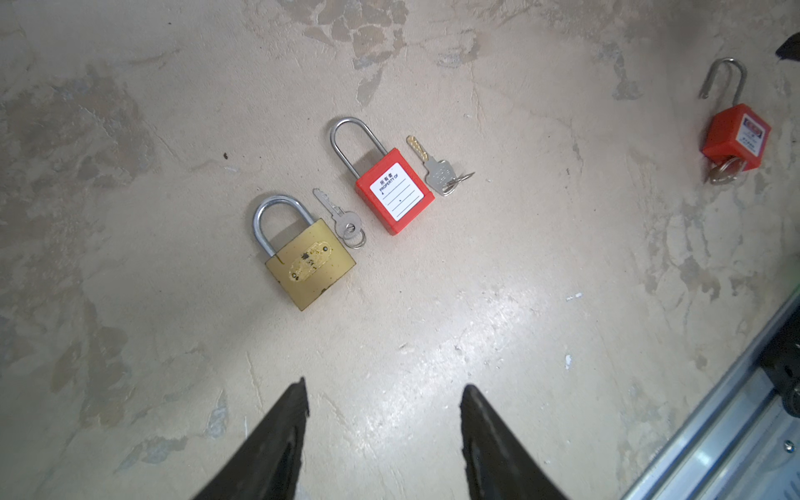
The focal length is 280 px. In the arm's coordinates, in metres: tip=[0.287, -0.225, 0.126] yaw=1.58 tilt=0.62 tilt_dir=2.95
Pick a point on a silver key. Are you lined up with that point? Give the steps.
Silver key: pixel (346, 219)
Spot straight below the gripper: (359, 338)
Gap right in the image ≈ -0.011 m
Gap up in the image ≈ 0.081 m
Image right, in the arm's axes = (cos(yaw), sin(yaw)) = (cos(1.58), sin(1.58)) = (-0.009, 1.000)
Image up, in the arm's axes = (-sin(yaw), cos(yaw)) = (-1.000, -0.009)
Move = gap right × image right + gap up × image up = -0.011 × (-0.009, 1.000) + 0.081 × (-1.000, -0.009) = (-0.081, -0.012) m
Target = tip + move = (0.287, -0.225) + (-0.081, -0.012) = (0.206, -0.237) m
Length of the move = √((-0.081)² + (-0.012)²) = 0.082 m
Lined up (within 0.02 m)? 0.082 ≥ 0.02, so no
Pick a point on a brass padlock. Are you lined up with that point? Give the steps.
Brass padlock: pixel (306, 266)
Spot straight below the gripper: (359, 338)
Gap right in the image ≈ -0.037 m
Gap up in the image ≈ 0.048 m
Image right, in the arm's axes = (cos(yaw), sin(yaw)) = (cos(1.58), sin(1.58)) = (-0.009, 1.000)
Image up, in the arm's axes = (-sin(yaw), cos(yaw)) = (-1.000, -0.009)
Move = gap right × image right + gap up × image up = -0.037 × (-0.009, 1.000) + 0.048 × (-1.000, -0.009) = (-0.048, -0.037) m
Target = tip + move = (0.287, -0.225) + (-0.048, -0.037) = (0.239, -0.262) m
Length of the move = √((-0.048)² + (-0.037)²) = 0.061 m
Lined up (within 0.02 m)? 0.061 ≥ 0.02, so no
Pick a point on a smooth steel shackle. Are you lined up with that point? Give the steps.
Smooth steel shackle: pixel (279, 198)
Spot straight below the gripper: (359, 338)
Gap right in the image ≈ -0.056 m
Gap up in the image ≈ 0.092 m
Image right, in the arm's axes = (cos(yaw), sin(yaw)) = (cos(1.58), sin(1.58)) = (-0.009, 1.000)
Image up, in the arm's axes = (-sin(yaw), cos(yaw)) = (-1.000, -0.009)
Move = gap right × image right + gap up × image up = -0.056 × (-0.009, 1.000) + 0.092 × (-1.000, -0.009) = (-0.091, -0.057) m
Target = tip + move = (0.287, -0.225) + (-0.091, -0.057) = (0.196, -0.282) m
Length of the move = √((-0.091)² + (-0.057)²) = 0.107 m
Lined up (within 0.02 m)? 0.107 ≥ 0.02, so no
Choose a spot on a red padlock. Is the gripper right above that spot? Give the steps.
Red padlock: pixel (393, 190)
Spot straight below the gripper: (359, 338)
Gap right in the image ≈ 0.021 m
Gap up in the image ≈ 0.098 m
Image right, in the arm's axes = (cos(yaw), sin(yaw)) = (cos(1.58), sin(1.58)) = (-0.009, 1.000)
Image up, in the arm's axes = (-sin(yaw), cos(yaw)) = (-1.000, -0.009)
Move = gap right × image right + gap up × image up = 0.021 × (-0.009, 1.000) + 0.098 × (-1.000, -0.009) = (-0.098, 0.020) m
Target = tip + move = (0.287, -0.225) + (-0.098, 0.020) = (0.189, -0.205) m
Length of the move = √((-0.098)² + 0.020²) = 0.100 m
Lined up (within 0.02 m)? 0.100 ≥ 0.02, so no
